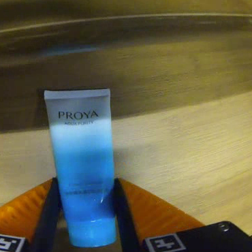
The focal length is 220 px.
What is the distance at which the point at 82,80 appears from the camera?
16.2 cm

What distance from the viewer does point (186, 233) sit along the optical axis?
8.4cm

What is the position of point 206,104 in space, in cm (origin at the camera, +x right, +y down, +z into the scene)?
(6.8, -1.8, 17.9)

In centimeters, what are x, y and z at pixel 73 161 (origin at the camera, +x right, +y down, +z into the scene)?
(-3.2, 2.7, 13.7)

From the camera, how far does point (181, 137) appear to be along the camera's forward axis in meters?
0.171

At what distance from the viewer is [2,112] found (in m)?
0.147

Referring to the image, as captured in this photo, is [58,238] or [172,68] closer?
[58,238]

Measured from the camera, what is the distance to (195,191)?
168mm

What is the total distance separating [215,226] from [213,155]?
0.314ft

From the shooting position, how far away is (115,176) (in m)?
0.161

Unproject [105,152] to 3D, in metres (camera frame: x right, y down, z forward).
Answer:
(-0.013, 0.019, 0.142)

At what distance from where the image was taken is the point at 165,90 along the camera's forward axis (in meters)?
0.173

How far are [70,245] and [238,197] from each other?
144mm

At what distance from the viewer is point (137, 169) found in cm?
16.3

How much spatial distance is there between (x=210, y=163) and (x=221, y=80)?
83mm

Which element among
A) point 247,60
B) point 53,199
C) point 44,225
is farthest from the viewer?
point 247,60

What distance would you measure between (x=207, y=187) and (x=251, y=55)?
0.509 feet

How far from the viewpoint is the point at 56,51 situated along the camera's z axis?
0.161 metres

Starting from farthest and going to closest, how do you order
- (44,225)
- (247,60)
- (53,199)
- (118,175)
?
(247,60) > (118,175) > (53,199) > (44,225)

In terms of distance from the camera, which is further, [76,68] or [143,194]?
[76,68]

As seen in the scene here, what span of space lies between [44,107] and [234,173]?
6.67 inches

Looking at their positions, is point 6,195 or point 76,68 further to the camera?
point 76,68
